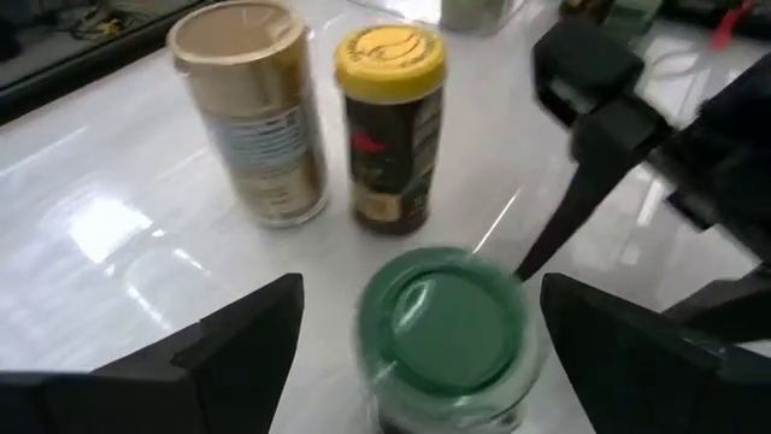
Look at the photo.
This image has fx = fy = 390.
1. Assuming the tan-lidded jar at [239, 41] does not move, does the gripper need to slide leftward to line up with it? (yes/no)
yes
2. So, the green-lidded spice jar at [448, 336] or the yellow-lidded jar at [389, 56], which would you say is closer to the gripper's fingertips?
the green-lidded spice jar
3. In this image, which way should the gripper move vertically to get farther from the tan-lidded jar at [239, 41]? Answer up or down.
down
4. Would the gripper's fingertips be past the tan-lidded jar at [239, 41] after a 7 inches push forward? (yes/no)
yes
